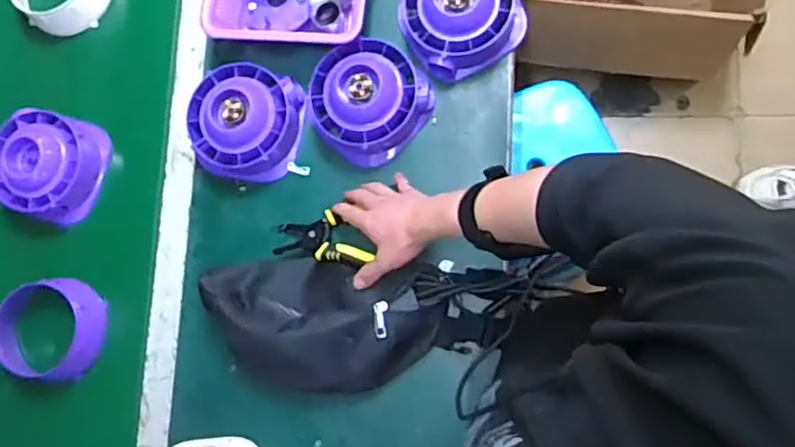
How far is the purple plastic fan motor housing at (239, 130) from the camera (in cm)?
79.7
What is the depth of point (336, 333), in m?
0.682
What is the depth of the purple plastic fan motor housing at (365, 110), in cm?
77.6
